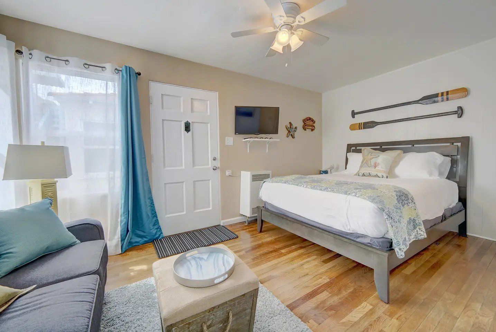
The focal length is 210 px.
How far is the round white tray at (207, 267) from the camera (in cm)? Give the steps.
Endpoints: (173, 272), (235, 262)
Actual span ≈ 35.7 cm
Apparent span = √((235 − 173)² + (272 − 262)²) = 63 px
Depth = focal length × actual span / apparent span = 210 × 35.7 / 63 = 119.0 cm
